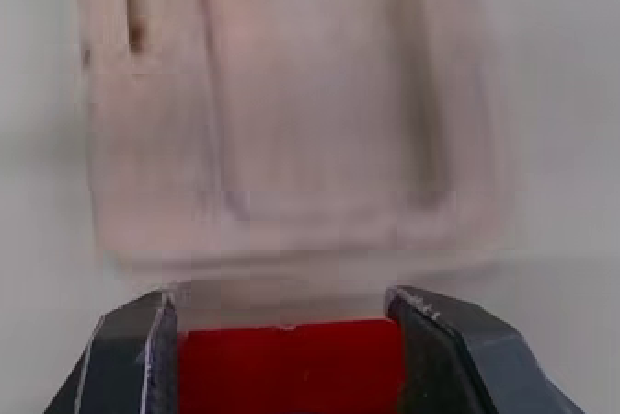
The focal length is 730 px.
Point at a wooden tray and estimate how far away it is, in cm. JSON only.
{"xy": [280, 21], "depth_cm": 11.9}
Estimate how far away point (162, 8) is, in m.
0.115
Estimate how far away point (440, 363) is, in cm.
7.9
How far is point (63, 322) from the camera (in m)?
0.109
